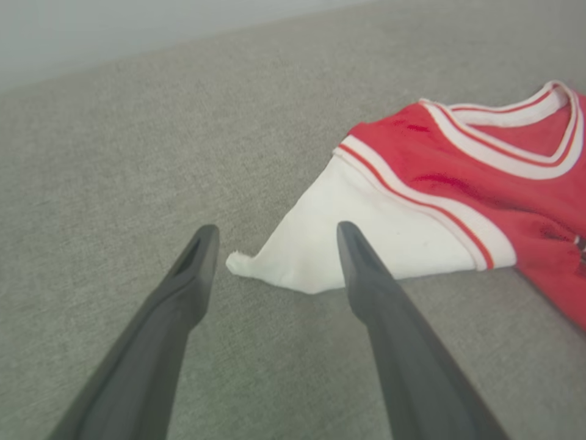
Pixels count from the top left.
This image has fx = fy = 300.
From where the camera stands, is the spot at column 550, row 366 or the spot at column 280, row 111 closer?
the spot at column 550, row 366

How far does the spot at column 243, row 22 sit from the spot at column 465, row 84? A rough figure will do.
324 mm

What's the distance from my viewpoint to the spot at column 465, row 84? A rough figure will do.
250 mm

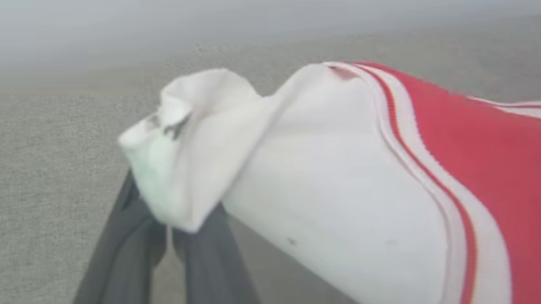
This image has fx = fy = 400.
From where the camera stands, is the spot at column 36, row 126 or the spot at column 240, row 59 closer?
the spot at column 36, row 126

How far does the spot at column 218, row 40 sit from the spot at column 36, row 126? A rough figure will do.
308 mm

What's the distance from my viewpoint to the spot at column 500, row 46? A rough figure will do.
433 mm

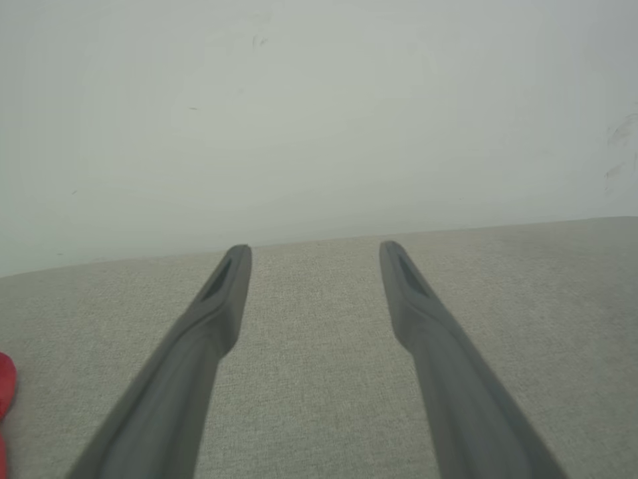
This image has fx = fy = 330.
From where the camera stands, is the spot at column 341, row 209 or the spot at column 144, row 109 closer?
the spot at column 144, row 109

How far does the spot at column 274, row 339 sit from the spot at column 242, row 228? A rough figure will do.
350 mm

What's the distance from my viewpoint to the spot at column 544, row 22? A rough figure will do.
512 mm

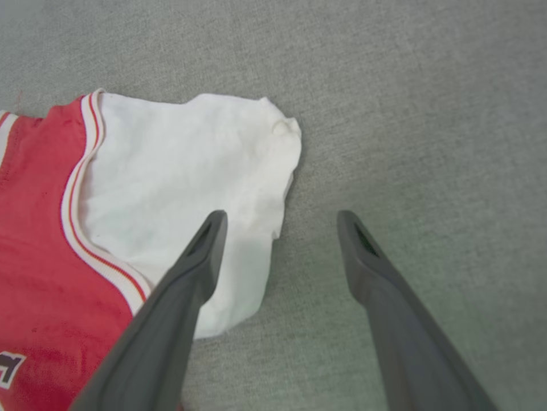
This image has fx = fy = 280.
How far does the spot at column 330, row 269 sit from the spot at column 146, row 222? A rough figure will do.
98 mm

What's the distance from my viewpoint to the spot at column 166, row 172? A rough figure will do.
147 mm

